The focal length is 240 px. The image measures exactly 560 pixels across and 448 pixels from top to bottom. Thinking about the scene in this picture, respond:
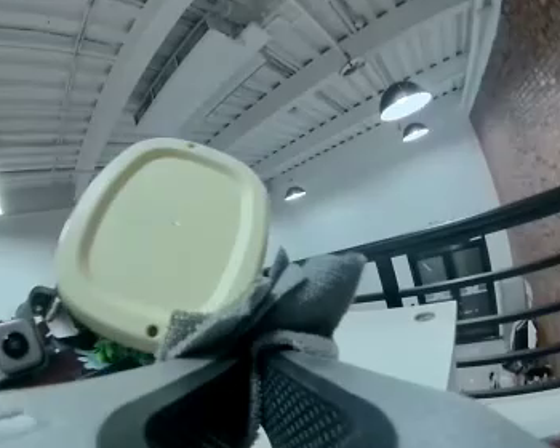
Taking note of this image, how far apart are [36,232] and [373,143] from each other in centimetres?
663.0

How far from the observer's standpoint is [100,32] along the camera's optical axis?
4.021 feet

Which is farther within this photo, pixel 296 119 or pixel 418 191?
pixel 418 191

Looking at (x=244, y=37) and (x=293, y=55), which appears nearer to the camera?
(x=244, y=37)

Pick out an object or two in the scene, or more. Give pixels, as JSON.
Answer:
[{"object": "grey cloth", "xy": [279, 298]}]

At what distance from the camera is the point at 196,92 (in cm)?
196.9

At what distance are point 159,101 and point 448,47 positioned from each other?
155.24 inches

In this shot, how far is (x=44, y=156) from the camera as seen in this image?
2.144 metres

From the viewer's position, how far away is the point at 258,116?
9.884 ft

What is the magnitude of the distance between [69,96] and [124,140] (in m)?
1.079

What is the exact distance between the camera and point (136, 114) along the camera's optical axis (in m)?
2.148

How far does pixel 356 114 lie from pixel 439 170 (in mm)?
2234

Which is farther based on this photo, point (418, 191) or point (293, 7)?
point (418, 191)

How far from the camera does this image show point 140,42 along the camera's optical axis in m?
1.248

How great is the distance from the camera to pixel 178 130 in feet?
8.180

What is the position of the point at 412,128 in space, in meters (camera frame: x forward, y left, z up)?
(3.844, -2.326, 1.658)

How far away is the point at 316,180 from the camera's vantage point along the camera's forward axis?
605.5 centimetres

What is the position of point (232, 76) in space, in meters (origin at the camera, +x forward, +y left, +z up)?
(1.951, 0.405, 1.338)
